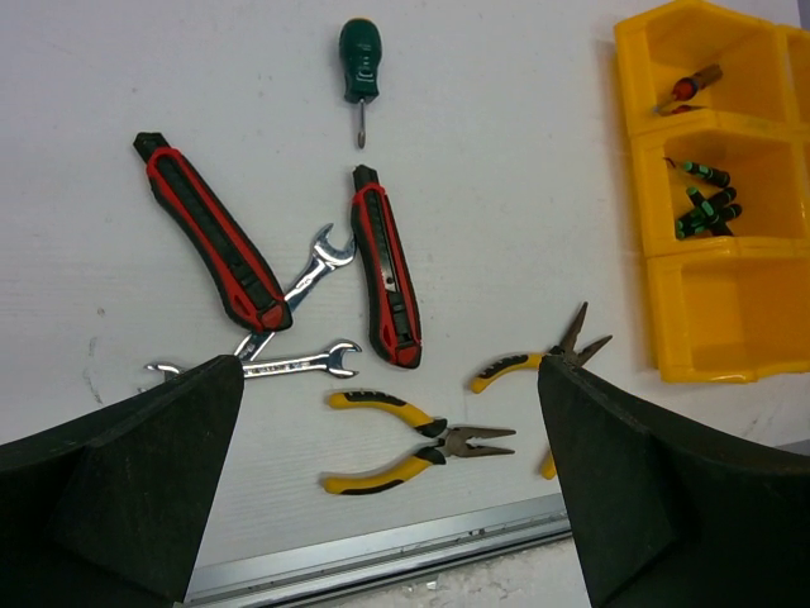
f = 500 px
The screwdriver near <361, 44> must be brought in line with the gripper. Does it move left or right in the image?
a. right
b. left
a
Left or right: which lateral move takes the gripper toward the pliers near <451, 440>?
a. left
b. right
b
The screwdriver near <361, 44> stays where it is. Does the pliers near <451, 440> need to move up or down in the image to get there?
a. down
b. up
b
